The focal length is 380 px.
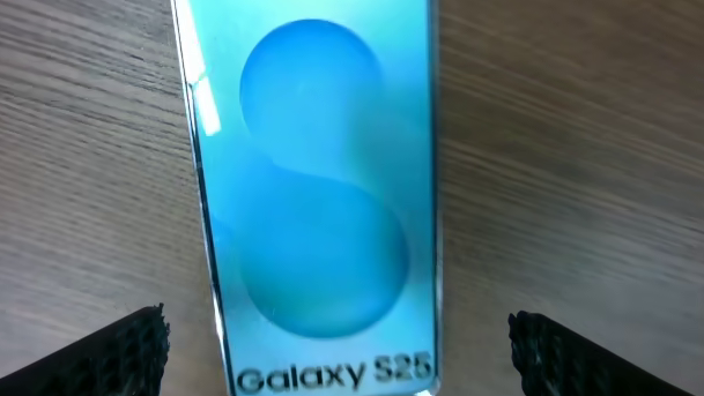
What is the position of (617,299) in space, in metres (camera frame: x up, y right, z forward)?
(-0.037, 0.098, 0.137)

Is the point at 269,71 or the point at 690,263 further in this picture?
the point at 690,263

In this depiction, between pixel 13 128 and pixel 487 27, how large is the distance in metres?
0.14

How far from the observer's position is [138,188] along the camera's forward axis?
0.372 ft

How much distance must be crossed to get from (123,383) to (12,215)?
0.236ft

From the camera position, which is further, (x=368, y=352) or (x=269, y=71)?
(x=368, y=352)

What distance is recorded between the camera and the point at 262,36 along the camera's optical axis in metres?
0.10

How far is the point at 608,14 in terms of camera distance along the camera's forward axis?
11.8cm

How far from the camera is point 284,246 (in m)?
0.11

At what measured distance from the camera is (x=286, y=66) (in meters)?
0.10

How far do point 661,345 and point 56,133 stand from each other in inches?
8.74

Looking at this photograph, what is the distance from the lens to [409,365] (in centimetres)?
12.4

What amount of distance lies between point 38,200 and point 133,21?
61 millimetres

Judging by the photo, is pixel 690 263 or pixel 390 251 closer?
pixel 390 251

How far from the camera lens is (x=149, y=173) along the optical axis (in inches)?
4.45

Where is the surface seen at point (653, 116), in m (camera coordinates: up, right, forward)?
(0.028, 0.101, 0.125)

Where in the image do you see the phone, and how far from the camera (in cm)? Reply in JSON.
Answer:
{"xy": [318, 196], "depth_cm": 11.0}

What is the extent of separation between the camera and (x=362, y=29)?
10.2cm
